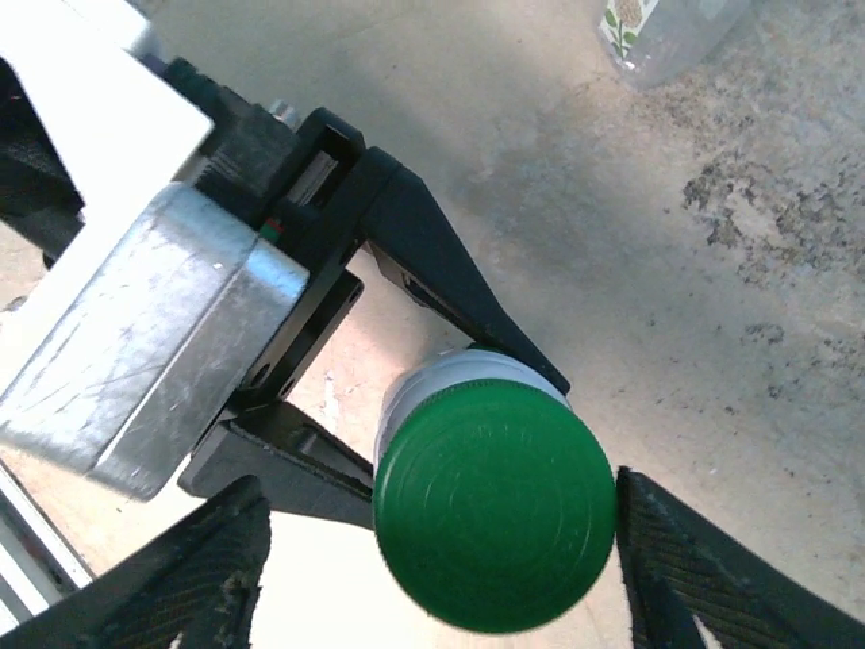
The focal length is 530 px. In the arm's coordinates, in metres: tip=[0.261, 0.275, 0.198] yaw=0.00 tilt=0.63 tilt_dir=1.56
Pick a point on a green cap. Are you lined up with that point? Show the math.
Green cap: pixel (493, 496)
Where the gripper would land, going straight down: (440, 501)
Offset right in the image: about 0.008 m
Offset up in the image: about 0.004 m
Image right, in the arm's axes = (cos(yaw), sin(yaw)) = (cos(0.00), sin(0.00)) = (1.000, 0.000)
Image up, in the arm's axes = (-sin(yaw), cos(yaw)) = (0.000, 1.000)
Move = offset right * image right + offset up * image up = 0.008 * (1.000, 0.000) + 0.004 * (0.000, 1.000) = (0.008, 0.004) m
New position = tip + move = (0.261, 0.275) + (0.008, 0.004) = (0.269, 0.279) m
Distance to move = sqrt(0.008^2 + 0.004^2) = 0.009 m
Lined up (within 0.02 m)? 0.009 < 0.02, so yes
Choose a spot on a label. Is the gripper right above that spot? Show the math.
Label: pixel (623, 26)
Where the gripper would land, going straight down: (440, 501)
Offset right in the image: about 0.098 m
Offset up in the image: about 0.214 m
Image right, in the arm's axes = (cos(yaw), sin(yaw)) = (cos(0.00), sin(0.00)) = (1.000, 0.000)
Image up, in the arm's axes = (-sin(yaw), cos(yaw)) = (0.000, 1.000)
Move = offset right * image right + offset up * image up = 0.098 * (1.000, 0.000) + 0.214 * (0.000, 1.000) = (0.098, 0.214) m
New position = tip + move = (0.261, 0.275) + (0.098, 0.214) = (0.359, 0.489) m
Distance to move = sqrt(0.098^2 + 0.214^2) = 0.235 m
Lined up (within 0.02 m)? 0.235 >= 0.02, so no
